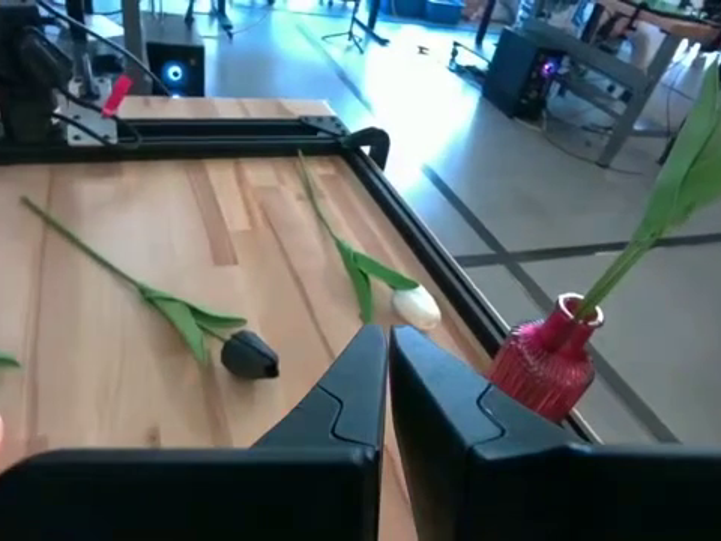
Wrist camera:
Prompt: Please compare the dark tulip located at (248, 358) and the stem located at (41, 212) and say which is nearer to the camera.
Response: The dark tulip is closer to the camera.

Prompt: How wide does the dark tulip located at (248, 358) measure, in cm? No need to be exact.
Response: 4 cm, roughly.

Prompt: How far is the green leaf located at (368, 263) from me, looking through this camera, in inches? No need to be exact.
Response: That's 18 in.

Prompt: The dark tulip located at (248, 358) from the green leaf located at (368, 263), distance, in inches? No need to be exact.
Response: Best guess: 6 in.

